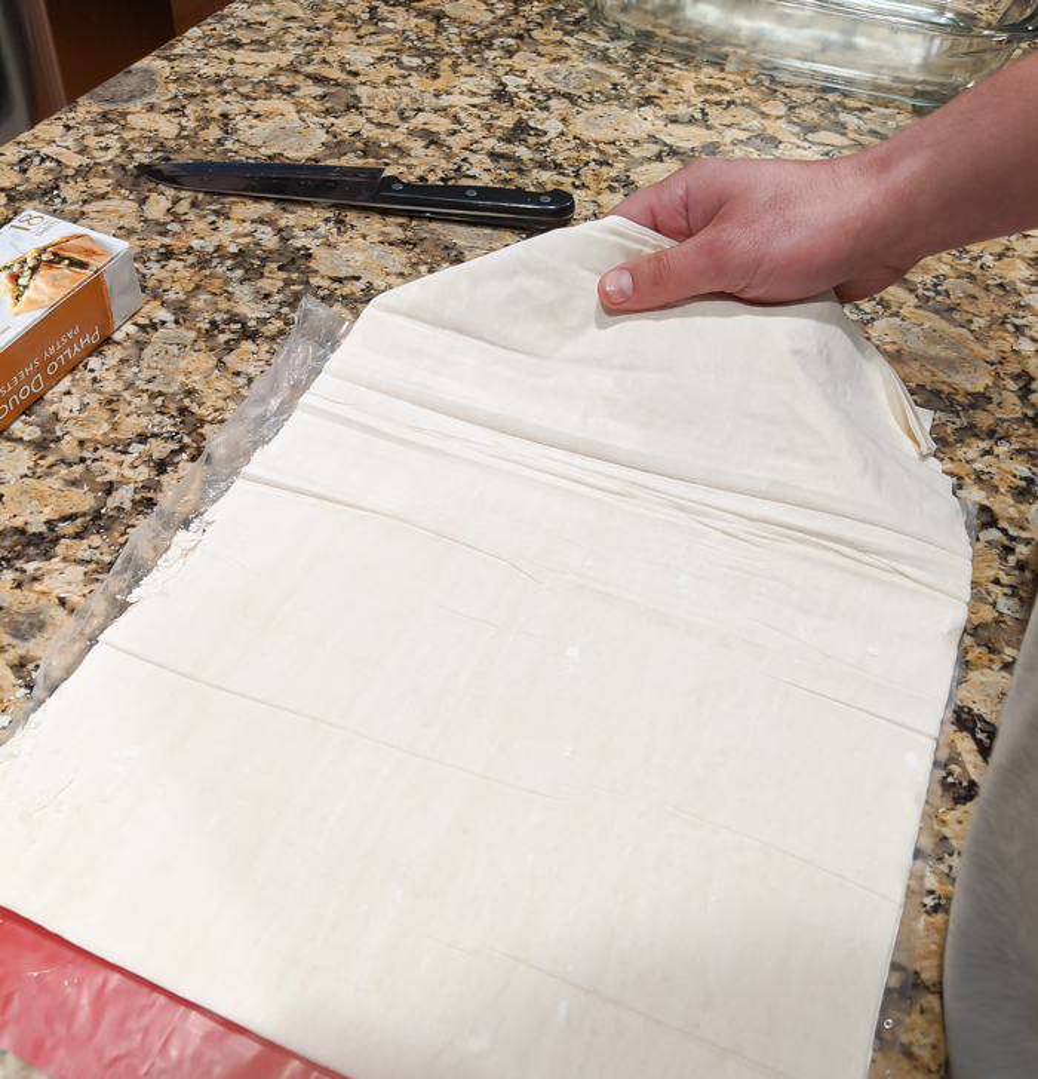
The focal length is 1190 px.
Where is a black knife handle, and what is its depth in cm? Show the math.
Location: (476, 204)
Edge pixels: (375, 195), (573, 211)
Span in pixels = sqrt((573 - 375)^2 + (211 - 195)^2) = 199 px
Actual span: about 11.4 cm
Distance = focal length * actual span / span in pixels = 1190 * 11.4 / 199 = 68.2 cm
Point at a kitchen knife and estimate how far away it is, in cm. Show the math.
Location: (368, 192)
Edge pixels: (137, 168), (570, 212)
Span in pixels = sqrt((570 - 137)^2 + (212 - 168)^2) = 435 px
Actual span: about 25.1 cm
Distance = focal length * actual span / span in pixels = 1190 * 25.1 / 435 = 68.7 cm
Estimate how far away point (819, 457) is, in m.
0.56
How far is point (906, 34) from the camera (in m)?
0.79
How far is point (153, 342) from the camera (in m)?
0.62
